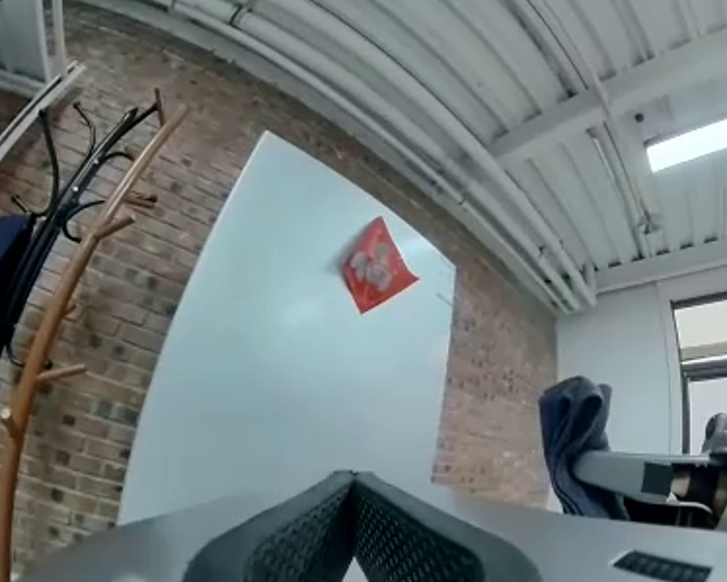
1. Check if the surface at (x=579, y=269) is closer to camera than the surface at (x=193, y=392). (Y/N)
N
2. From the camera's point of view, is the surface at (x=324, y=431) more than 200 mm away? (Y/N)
Y
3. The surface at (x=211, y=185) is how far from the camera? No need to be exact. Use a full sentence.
The distance from the camera to the surface at (x=211, y=185) is 1006 mm.
